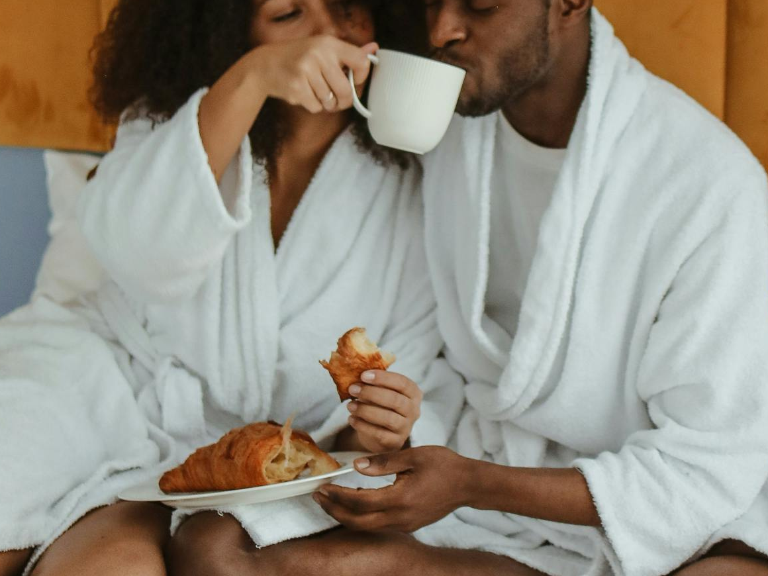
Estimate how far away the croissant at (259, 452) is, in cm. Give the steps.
Opposite edges: (159, 486), (329, 454)
Real size: about 17.2 cm
Size in pixels = sqrt((329 - 159)^2 + (486 - 454)^2) = 173 px
Focal length: about 1440 px
Distance from the camera = focal length * real size / size in pixels = 1440 * 17.2 / 173 = 143.2 cm
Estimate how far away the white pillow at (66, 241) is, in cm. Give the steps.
Opposite edges: (77, 151), (65, 305)
Real size: about 21.8 cm
Size in pixels = sqrt((77 - 65)^2 + (305 - 151)^2) = 154 px
Distance from the camera = focal length * real size / size in pixels = 1440 * 21.8 / 154 = 203.8 cm
